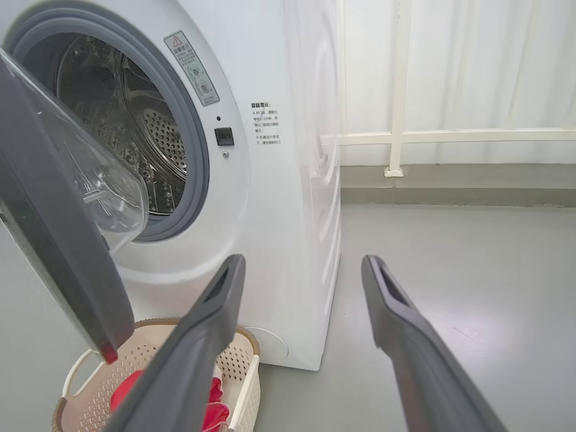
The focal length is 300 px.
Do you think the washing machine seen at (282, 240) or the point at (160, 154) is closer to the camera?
washing machine seen at (282, 240)
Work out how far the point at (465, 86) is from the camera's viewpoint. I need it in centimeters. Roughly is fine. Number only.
117
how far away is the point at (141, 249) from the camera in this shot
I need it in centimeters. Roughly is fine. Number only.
53
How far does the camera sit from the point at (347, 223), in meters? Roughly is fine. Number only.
1.13
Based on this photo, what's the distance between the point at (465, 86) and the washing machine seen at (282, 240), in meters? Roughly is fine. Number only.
1.16
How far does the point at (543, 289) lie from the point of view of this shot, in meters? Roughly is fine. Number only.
0.71
